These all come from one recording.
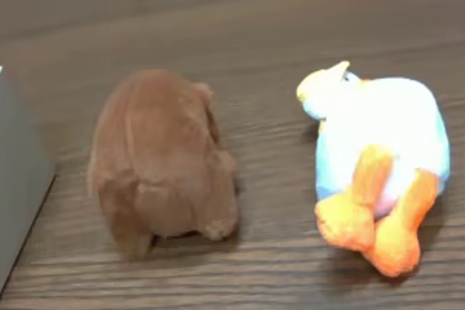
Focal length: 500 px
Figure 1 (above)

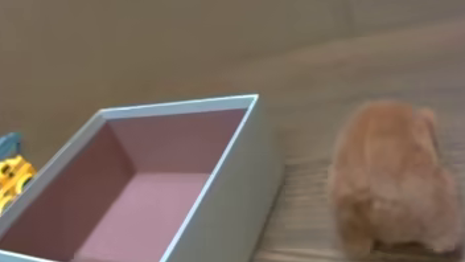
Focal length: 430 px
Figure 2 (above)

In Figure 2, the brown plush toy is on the right.
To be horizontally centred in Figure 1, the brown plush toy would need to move right.
